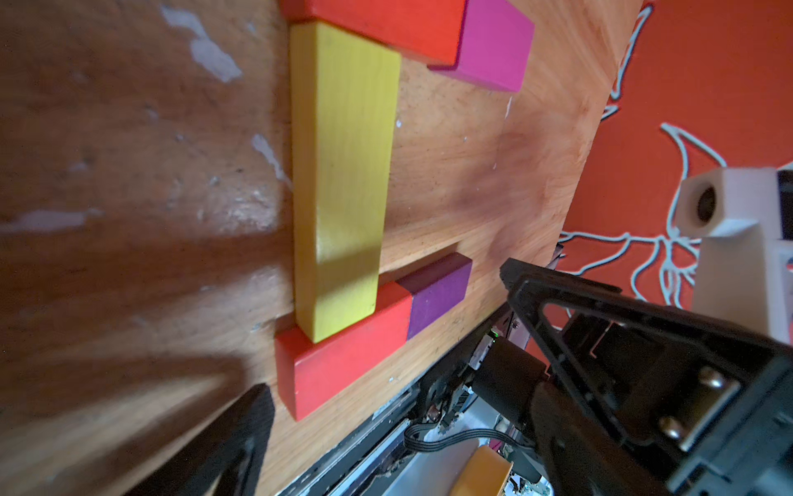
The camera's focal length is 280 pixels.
Please report the left/right offset of the red block at pixel column 318, row 369 from the gripper. Round it. -> From here, 3 cm left.
Specify the displacement of the fingertips to the magenta block at pixel column 497, row 33, resolved along the gripper's left-right, up-down and forward-back axes. Round it. -> About 4 cm right, 11 cm up and 7 cm forward.
Looking through the gripper camera, what's the vertical distance between the gripper's aim line and the long yellow block at pixel column 345, row 71? Round it. -> 9 cm up.
